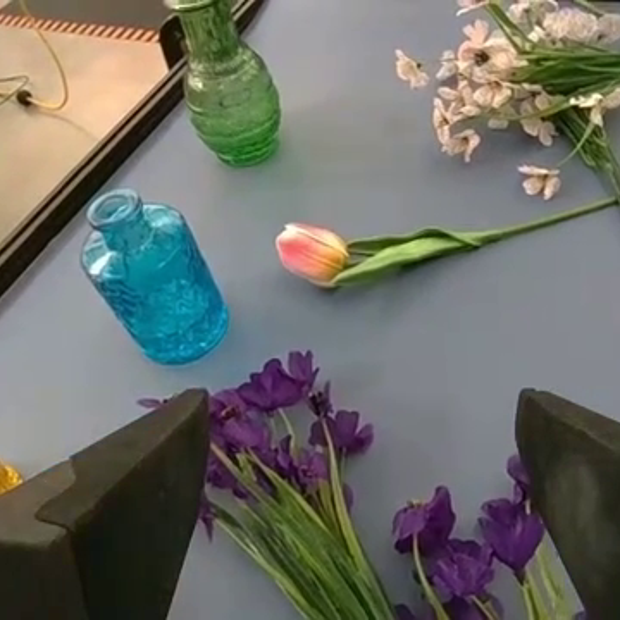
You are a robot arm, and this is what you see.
(1) Tell me how the hand must move, in its own frame, to be at the green vase at (231, 95). Reply in plain English.
Solution: Move the gripper 75 millimeters to the left, 68 millimeters up and 359 millimeters forward.
(2) sideways and vertical correction to aim the gripper at the purple bloom at (422, 519)? Reply in plain English.
Solution: 35 millimeters to the right and 105 millimeters down, roughly.
(3) How much does the wrist need to advance for the fingertips to be even with the blue vase at (143, 260)? Reply in plain English.
Solution: That'd be 198 millimeters.
(4) Q: lateral offset of the blue vase at (143, 260) from the end effector's fingertips. Reply in plain English.
Solution: 104 millimeters to the left or so.
